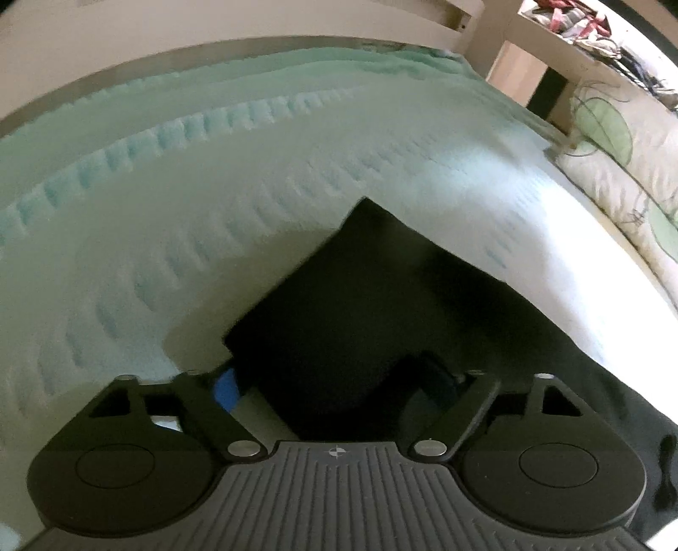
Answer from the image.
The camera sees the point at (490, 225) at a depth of eleven inches.
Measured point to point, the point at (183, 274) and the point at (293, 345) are three inches apart.
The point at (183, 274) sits seven inches from the camera.
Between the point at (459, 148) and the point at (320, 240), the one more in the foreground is the point at (320, 240).
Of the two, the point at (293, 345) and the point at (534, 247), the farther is the point at (534, 247).
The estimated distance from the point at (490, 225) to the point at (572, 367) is six inches.
